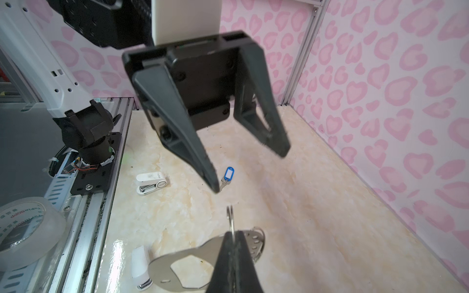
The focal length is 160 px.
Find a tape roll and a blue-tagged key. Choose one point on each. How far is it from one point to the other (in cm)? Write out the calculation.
Tape roll: pixel (41, 228), depth ≈ 27.4 cm
Blue-tagged key: pixel (227, 178), depth ≈ 45.6 cm
Difference across the image ≈ 30.8 cm
Depth difference = 45.6 − 27.4 = 18.2 cm
Total distance = √(difference across the image² + depth difference²) = √(30.8² + 18.2²) = 35.8 cm
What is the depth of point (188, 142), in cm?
9.5
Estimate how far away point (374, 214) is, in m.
0.450
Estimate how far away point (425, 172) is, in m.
0.421
